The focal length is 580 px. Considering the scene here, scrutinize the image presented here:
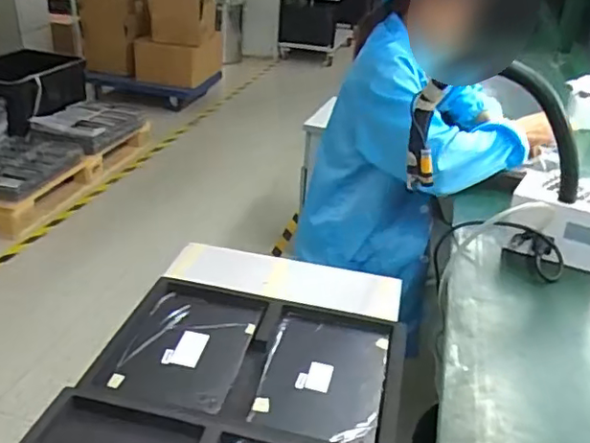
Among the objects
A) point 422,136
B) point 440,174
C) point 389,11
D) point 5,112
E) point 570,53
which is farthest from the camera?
point 5,112

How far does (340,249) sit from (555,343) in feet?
2.11

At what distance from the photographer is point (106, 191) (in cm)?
236.5

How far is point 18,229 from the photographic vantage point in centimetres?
209.4

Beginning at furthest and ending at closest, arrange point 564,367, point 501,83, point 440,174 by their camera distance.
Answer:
point 501,83, point 440,174, point 564,367

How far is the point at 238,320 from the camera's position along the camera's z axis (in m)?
0.93

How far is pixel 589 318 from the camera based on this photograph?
83.6 cm

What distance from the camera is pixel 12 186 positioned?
6.738 ft

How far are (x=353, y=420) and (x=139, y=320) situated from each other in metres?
0.38

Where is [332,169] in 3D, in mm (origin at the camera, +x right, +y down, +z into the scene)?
(89, -123, 1374)

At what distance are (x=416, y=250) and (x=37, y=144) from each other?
1.70 metres

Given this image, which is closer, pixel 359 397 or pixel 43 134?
pixel 359 397

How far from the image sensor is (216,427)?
2.396 feet

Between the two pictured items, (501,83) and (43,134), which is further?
(43,134)

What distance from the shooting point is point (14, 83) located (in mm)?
2423

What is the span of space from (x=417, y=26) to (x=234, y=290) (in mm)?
737

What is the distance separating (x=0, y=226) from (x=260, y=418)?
1682 millimetres

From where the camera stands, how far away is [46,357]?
1589mm

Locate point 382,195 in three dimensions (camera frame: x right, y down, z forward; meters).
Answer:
(0.196, -0.059, 1.311)

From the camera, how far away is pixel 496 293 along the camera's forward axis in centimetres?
87.5

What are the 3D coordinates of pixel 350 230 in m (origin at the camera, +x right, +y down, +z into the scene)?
(0.128, 0.021, 1.360)

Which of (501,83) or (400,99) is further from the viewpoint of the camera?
(501,83)

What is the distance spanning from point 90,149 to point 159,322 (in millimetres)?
1613
